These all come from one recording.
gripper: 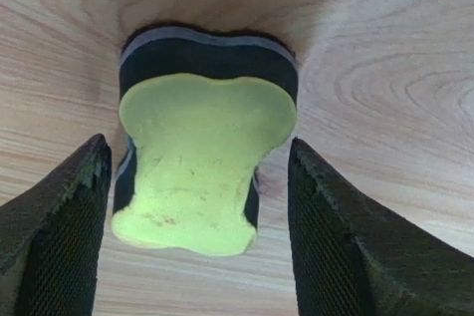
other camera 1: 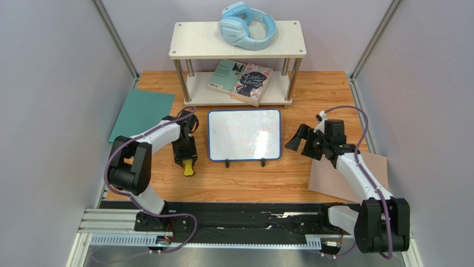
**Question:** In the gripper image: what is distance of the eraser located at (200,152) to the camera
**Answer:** 14.6 centimeters

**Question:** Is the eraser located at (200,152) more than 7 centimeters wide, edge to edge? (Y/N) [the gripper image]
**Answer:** N

